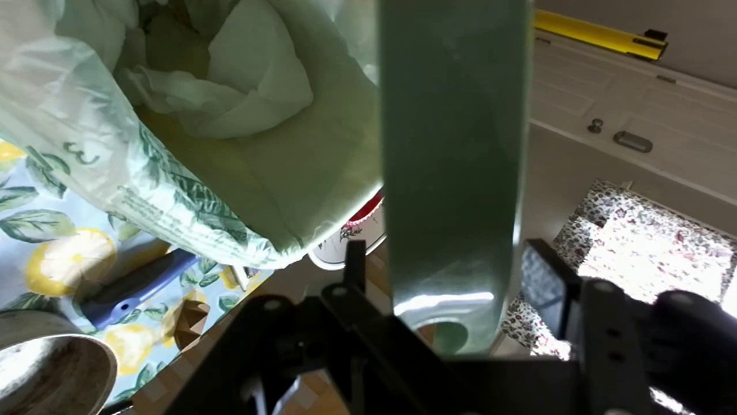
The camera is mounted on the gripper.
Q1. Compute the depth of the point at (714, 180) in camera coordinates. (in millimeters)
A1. About 2087 mm.

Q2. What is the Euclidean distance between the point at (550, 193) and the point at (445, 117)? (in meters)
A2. About 2.054 m.

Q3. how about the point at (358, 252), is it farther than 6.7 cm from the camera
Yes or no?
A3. Yes.

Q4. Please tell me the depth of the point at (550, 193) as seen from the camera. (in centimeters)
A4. About 200.4 cm.

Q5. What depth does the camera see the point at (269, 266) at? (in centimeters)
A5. About 27.9 cm.

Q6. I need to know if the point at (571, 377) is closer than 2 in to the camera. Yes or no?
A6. No.

